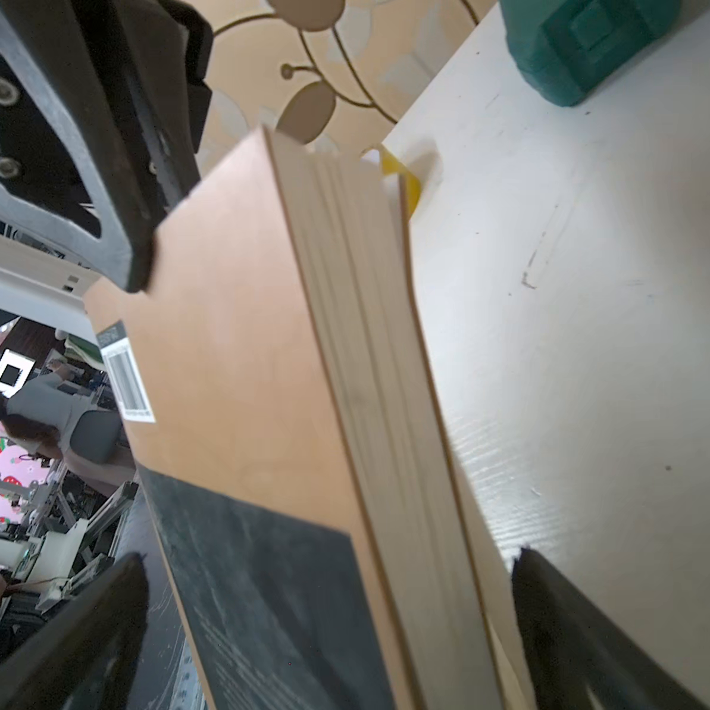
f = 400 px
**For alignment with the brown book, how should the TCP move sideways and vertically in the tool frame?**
0.5 inches to the left, 2.0 inches up.

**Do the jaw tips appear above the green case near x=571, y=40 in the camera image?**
No.

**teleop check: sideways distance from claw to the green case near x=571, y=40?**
5.6 inches to the right.

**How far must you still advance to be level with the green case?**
About 8.7 inches.

